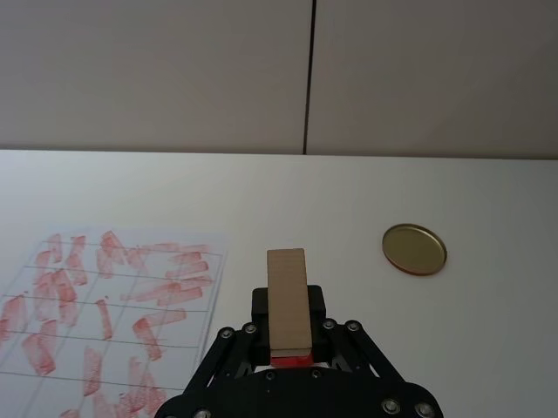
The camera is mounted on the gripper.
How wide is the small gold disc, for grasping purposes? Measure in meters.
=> 0.070 m.
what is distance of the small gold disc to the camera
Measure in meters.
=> 0.390 m.
